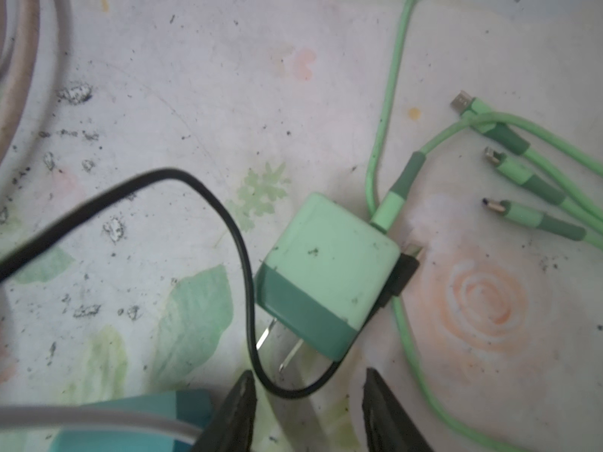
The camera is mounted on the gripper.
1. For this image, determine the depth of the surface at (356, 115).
12.5 centimeters
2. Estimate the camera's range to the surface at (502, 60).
12.5 centimeters
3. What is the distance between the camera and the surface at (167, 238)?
12.0 centimeters
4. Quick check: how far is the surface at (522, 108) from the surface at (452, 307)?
9.6 centimeters
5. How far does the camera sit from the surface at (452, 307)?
10.8 centimeters
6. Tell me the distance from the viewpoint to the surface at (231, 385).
10.8 centimeters
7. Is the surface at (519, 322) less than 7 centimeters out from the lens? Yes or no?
no
